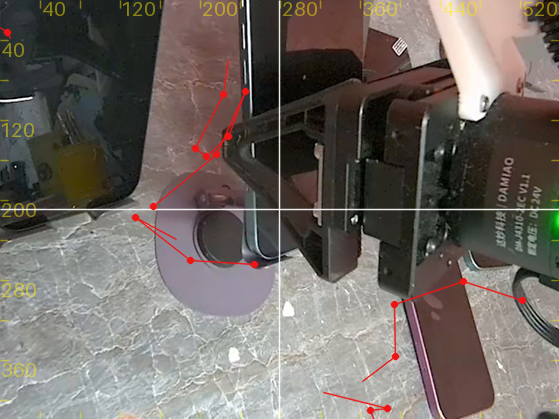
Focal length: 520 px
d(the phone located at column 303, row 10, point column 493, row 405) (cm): 33.9
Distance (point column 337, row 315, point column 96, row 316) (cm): 16.1
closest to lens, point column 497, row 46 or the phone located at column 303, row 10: point column 497, row 46
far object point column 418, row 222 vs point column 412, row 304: point column 412, row 304
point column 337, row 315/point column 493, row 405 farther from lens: point column 493, row 405
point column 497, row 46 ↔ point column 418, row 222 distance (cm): 6.5
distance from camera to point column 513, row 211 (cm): 17.1
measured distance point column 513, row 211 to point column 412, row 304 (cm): 23.6
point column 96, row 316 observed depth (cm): 26.2
